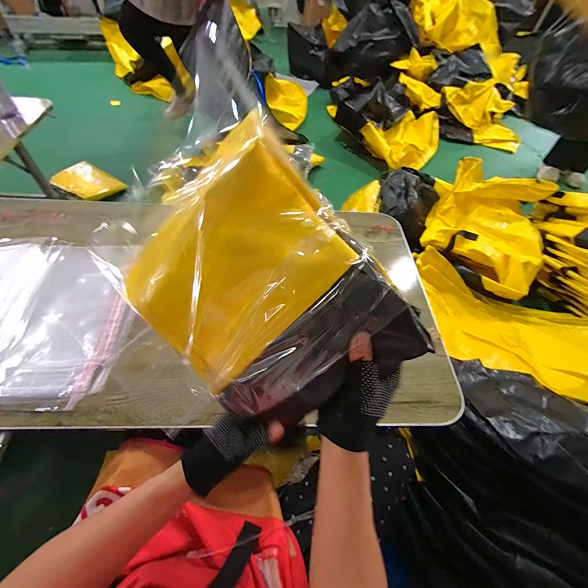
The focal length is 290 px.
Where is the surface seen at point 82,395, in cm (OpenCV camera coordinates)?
(-37.0, 17.8, 51.5)

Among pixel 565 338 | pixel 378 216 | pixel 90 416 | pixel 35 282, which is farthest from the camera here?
pixel 565 338

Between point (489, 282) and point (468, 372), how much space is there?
1.646ft

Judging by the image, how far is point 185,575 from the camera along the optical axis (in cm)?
42.7

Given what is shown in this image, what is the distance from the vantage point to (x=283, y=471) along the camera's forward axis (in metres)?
0.852

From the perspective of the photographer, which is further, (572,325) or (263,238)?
(572,325)

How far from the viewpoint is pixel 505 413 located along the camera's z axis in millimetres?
666

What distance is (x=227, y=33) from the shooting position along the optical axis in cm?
136.8

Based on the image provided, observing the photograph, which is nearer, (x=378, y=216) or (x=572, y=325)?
(x=378, y=216)

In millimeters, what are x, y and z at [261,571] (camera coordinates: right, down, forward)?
(-50, 422, 448)

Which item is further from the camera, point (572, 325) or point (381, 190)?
point (381, 190)

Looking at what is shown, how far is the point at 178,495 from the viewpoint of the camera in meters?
0.326

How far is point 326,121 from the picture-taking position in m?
2.211

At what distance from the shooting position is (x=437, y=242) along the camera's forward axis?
118.3cm

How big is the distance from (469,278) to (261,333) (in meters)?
1.217

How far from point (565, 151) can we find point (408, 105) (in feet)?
3.553

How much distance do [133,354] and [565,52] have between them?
2042 mm

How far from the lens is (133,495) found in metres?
0.325

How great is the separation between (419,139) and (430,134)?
0.093m

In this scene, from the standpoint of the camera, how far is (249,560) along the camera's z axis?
0.461m

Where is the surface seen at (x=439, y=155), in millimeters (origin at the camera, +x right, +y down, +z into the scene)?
(1049, -998, 2121)

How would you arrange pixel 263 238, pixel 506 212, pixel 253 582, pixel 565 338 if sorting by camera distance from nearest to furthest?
pixel 263 238, pixel 253 582, pixel 565 338, pixel 506 212

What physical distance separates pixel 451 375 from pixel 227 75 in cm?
164.3
